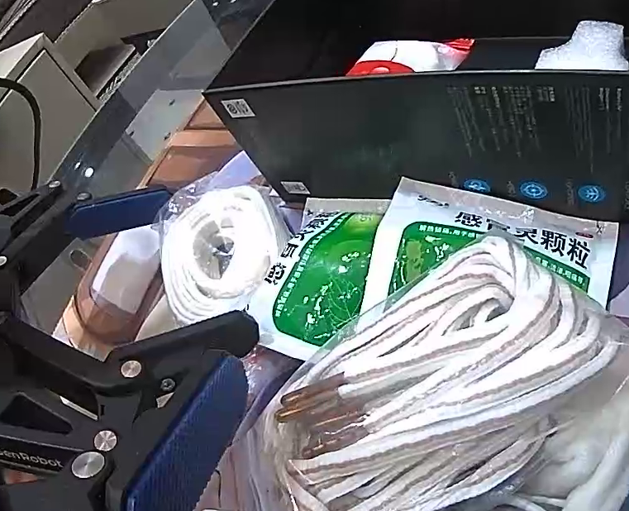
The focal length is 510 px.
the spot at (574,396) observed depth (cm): 11
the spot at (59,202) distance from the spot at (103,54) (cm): 181
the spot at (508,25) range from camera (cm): 22
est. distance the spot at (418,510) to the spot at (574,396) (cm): 5
